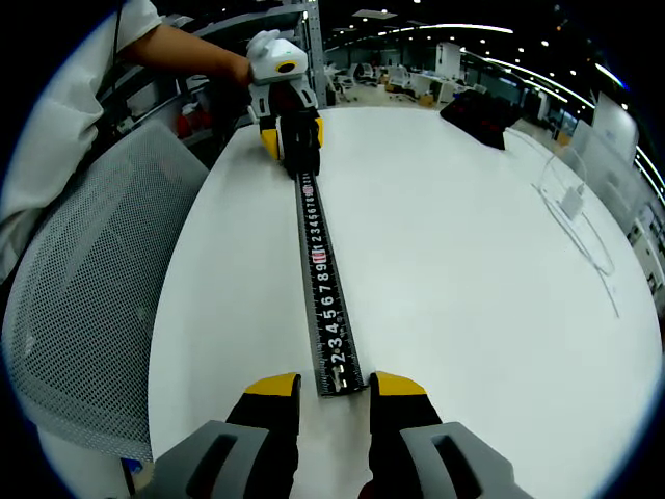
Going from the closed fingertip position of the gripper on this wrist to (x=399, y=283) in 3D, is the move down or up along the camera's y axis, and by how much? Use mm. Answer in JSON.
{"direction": "up", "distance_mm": 47}

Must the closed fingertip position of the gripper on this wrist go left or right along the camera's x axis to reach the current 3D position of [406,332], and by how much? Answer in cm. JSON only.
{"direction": "right", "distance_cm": 4.5}

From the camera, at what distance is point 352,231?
0.648 feet

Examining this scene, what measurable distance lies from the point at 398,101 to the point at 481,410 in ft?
13.20

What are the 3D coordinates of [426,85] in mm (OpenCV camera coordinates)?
(1602, -3139, 2677)

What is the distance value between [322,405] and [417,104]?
404.0 cm

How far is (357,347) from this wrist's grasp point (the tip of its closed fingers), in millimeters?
17

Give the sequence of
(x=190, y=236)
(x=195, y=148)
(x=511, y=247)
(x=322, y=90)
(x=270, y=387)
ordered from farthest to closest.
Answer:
(x=195, y=148) > (x=322, y=90) > (x=190, y=236) > (x=511, y=247) > (x=270, y=387)

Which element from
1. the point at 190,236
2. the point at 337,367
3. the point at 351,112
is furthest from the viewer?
the point at 351,112

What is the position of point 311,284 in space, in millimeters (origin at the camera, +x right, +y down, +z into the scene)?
(-17, 14, 153)

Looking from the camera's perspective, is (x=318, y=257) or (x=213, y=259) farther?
(x=213, y=259)

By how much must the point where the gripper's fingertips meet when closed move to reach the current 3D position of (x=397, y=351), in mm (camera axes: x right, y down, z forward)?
(37, -3, 9)

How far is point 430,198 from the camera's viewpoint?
22.5 cm

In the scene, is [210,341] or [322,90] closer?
[210,341]

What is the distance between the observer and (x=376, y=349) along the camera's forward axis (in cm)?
13.6

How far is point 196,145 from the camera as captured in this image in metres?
0.88

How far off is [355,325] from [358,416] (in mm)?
62

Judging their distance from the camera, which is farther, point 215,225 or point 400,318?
point 215,225

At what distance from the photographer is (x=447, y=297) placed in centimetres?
15.4

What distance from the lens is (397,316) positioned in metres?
0.15

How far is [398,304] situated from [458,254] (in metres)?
0.08

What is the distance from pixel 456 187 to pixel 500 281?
0.14m

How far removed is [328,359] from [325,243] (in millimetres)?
92

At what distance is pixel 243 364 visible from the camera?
131 mm

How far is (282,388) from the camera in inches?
3.27

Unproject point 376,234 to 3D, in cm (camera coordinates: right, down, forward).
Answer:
(3.7, -2.6, 19.4)

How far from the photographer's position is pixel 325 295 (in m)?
0.14
